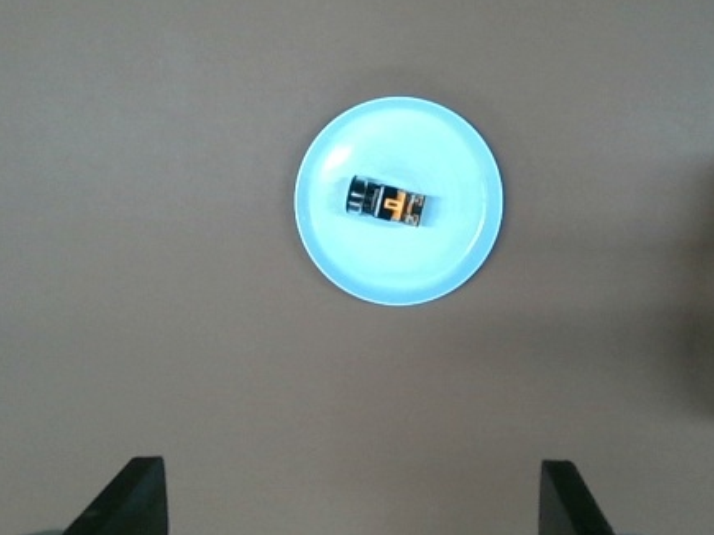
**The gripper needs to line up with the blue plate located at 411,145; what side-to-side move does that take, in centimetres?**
2.6 cm to the right

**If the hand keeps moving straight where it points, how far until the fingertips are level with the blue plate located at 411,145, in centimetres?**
42.4 cm

